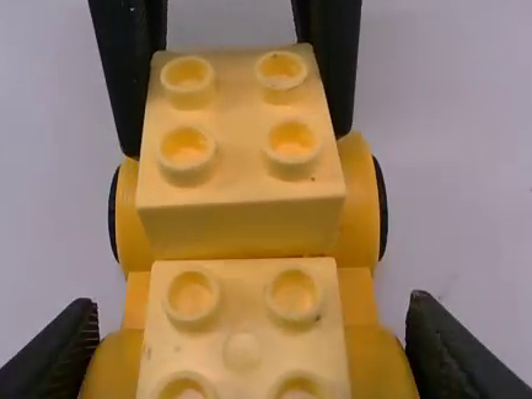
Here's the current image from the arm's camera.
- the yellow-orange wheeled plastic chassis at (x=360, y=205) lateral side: Right.
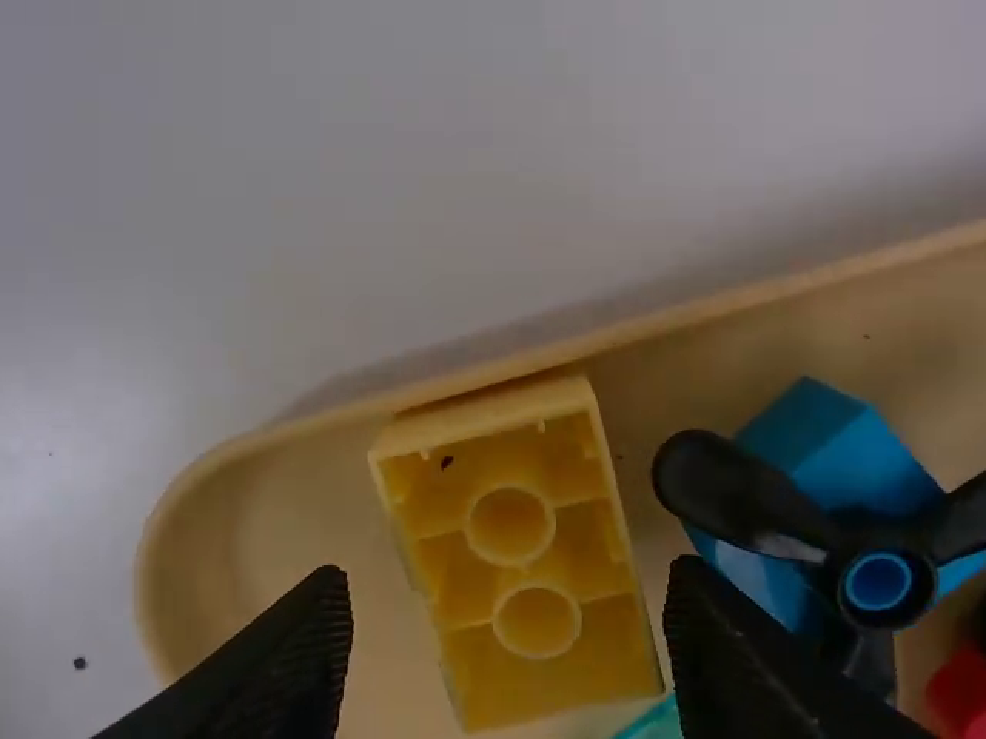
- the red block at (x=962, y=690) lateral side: Right.
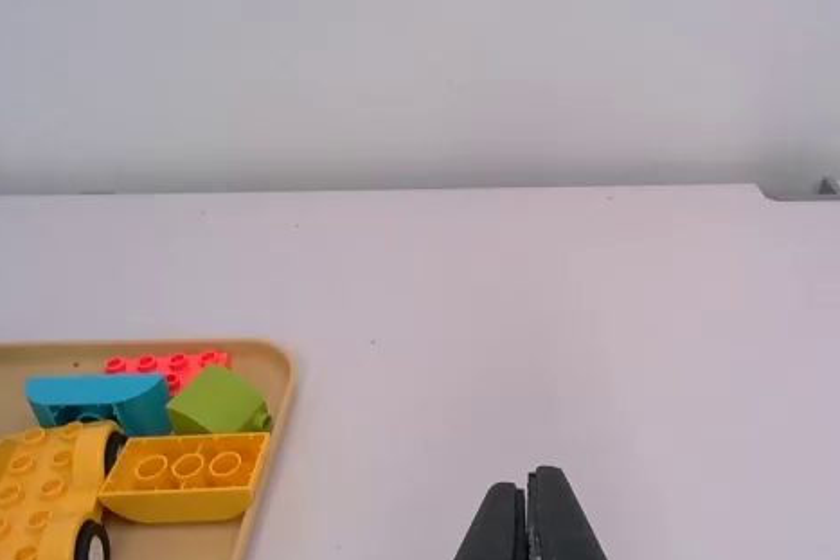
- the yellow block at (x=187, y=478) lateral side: Left.
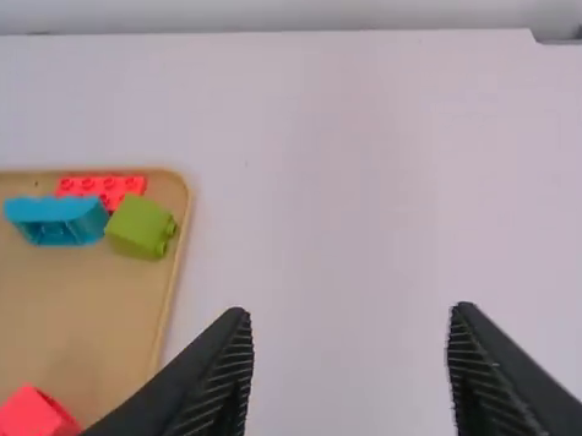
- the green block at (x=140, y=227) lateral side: Left.
